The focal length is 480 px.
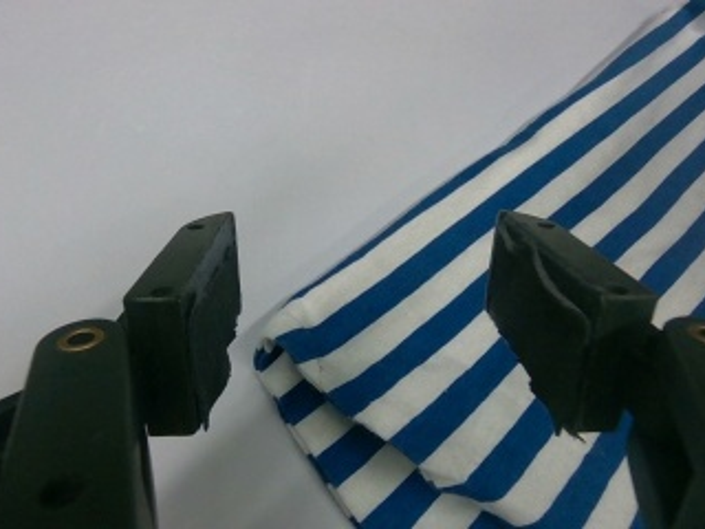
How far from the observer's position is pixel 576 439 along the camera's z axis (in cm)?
14.6

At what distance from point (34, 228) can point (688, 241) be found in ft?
0.773

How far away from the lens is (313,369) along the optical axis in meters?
0.137

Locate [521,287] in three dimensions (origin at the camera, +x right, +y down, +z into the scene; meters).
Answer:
(0.031, 0.004, 0.089)

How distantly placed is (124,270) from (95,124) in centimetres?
6.0

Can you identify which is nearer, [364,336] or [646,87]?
[364,336]

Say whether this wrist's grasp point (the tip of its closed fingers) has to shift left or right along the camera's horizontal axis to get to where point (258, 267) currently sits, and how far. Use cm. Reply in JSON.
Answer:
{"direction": "left", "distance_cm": 3.5}

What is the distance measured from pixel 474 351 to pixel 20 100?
0.179m

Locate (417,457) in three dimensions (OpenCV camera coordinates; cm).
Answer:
(1.8, 5.3, 13.2)

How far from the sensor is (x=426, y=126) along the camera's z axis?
0.194 meters

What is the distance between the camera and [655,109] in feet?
0.740

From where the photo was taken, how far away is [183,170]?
164mm

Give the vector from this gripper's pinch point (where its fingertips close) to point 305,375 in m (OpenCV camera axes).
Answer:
(-0.018, 0.030, 0.025)

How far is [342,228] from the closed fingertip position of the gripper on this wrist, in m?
0.056

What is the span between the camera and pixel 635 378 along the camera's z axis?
0.071 m

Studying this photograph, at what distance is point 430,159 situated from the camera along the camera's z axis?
18.7cm

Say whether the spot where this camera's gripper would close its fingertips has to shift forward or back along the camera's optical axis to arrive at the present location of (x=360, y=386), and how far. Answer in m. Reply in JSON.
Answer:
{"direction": "forward", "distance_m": 0.025}

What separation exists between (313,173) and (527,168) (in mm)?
85

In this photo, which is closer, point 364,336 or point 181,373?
point 181,373

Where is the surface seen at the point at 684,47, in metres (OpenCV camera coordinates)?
(0.171, -0.112, 0.253)

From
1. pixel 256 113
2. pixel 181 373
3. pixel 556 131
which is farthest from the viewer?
pixel 556 131

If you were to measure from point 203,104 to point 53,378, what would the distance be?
14.1cm

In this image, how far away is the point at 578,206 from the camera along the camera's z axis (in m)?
0.189

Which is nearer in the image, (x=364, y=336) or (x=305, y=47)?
(x=364, y=336)

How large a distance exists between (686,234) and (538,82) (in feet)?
0.292

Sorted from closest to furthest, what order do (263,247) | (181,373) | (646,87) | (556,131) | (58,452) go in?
1. (58,452)
2. (181,373)
3. (263,247)
4. (556,131)
5. (646,87)

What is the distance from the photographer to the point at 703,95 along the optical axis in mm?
237
